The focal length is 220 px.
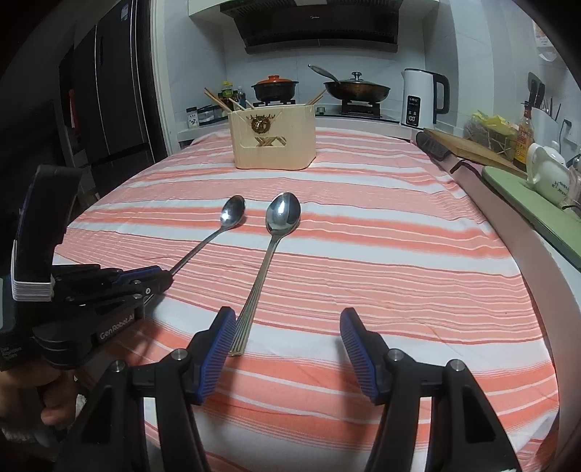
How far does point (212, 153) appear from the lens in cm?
55.1

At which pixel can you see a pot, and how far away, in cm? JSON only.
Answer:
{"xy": [273, 87], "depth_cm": 80.2}

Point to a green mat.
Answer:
[534, 203]

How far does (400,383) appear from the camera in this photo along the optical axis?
0.057 metres

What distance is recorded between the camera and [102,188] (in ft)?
3.696

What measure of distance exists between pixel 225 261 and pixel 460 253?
236 mm

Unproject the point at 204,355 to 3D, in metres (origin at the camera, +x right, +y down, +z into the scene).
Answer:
(-0.031, 0.039, 0.074)

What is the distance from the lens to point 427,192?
28.5 cm

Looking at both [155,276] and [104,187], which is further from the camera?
[104,187]

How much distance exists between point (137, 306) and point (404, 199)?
0.318 meters

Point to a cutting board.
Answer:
(468,147)

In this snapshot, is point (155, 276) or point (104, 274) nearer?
point (104, 274)

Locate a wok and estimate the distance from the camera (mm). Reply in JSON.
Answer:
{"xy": [356, 89], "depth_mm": 684}

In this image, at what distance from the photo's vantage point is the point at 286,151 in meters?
0.365

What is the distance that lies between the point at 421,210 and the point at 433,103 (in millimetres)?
602

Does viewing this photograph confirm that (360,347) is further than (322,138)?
No

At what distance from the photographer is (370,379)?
65 millimetres

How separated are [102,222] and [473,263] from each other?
0.548 m

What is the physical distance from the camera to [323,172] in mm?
356

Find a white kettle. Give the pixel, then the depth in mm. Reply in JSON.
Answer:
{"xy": [423, 96], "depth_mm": 497}

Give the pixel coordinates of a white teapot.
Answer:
(548, 178)

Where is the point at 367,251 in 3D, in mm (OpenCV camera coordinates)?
(75, 0, 198)

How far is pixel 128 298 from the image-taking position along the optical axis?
11.3 centimetres
